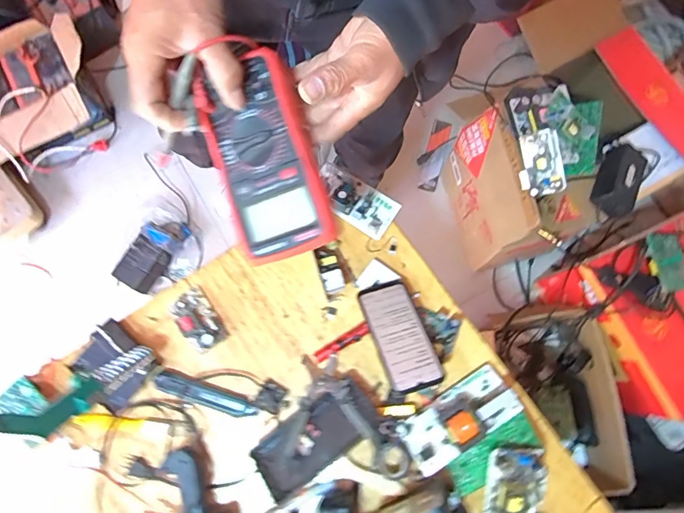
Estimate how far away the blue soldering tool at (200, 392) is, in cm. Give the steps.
Edges: (155, 377), (257, 413)
True size parallel to the image plane ≈ 16.2 cm
Size in pixels = √((257 - 155)² + (413 - 377)²) = 108 px
Focal length ≈ 440 px
Distance from the camera = focal length · true size / size in pixels = 440 · 16.2 / 108 = 66.0 cm
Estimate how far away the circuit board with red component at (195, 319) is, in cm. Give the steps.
Edges: (182, 293), (215, 345)
True size parallel to the image plane ≈ 9.5 cm
Size in pixels = √((215 - 182)² + (345 - 293)²) = 62 px
Distance from the camera = focal length · true size / size in pixels = 440 · 9.5 / 62 = 67.4 cm
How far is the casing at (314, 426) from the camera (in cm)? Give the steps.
Edges: (261, 475), (367, 396)
True size parallel to the image plane ≈ 18.9 cm
Size in pixels = √((367 - 261)² + (475 - 396)²) = 132 px
Distance from the camera = focal length · true size / size in pixels = 440 · 18.9 / 132 = 63.0 cm
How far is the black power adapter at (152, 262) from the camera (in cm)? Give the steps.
Edges: (175, 222), (131, 289)
True size parallel to the image plane ≈ 22.0 cm
Size in pixels = √((175 - 131)² + (289 - 222)²) = 80 px
Distance from the camera = focal length · true size / size in pixels = 440 · 22.0 / 80 = 121.0 cm
